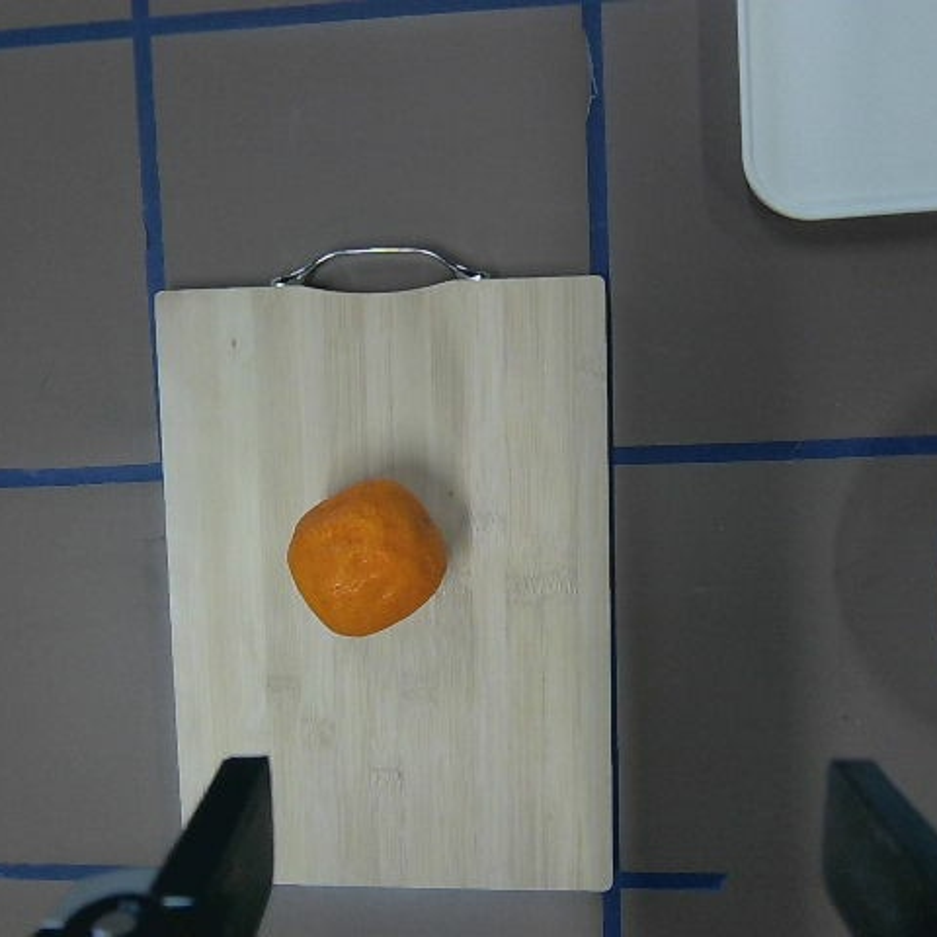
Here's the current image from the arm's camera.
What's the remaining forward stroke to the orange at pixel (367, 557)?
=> 26 centimeters in the pointing direction.
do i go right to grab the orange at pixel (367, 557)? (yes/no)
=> no
